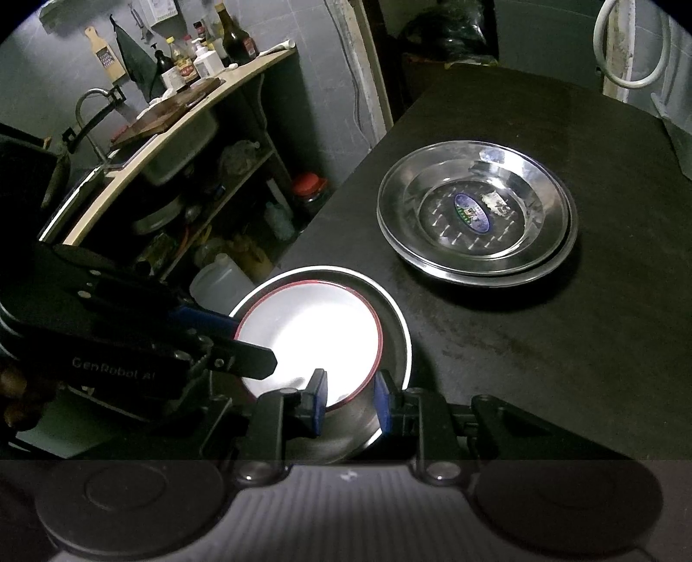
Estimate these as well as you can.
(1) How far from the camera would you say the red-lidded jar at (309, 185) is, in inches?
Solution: ~50 inches.
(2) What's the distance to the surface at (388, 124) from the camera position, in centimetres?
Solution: ~101 centimetres.
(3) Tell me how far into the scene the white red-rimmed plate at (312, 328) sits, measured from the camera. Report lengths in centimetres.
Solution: ~18 centimetres.
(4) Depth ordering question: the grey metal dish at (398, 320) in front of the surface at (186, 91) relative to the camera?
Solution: Yes.
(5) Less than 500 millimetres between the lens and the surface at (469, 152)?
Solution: Yes.
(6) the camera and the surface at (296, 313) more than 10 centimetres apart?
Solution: Yes.
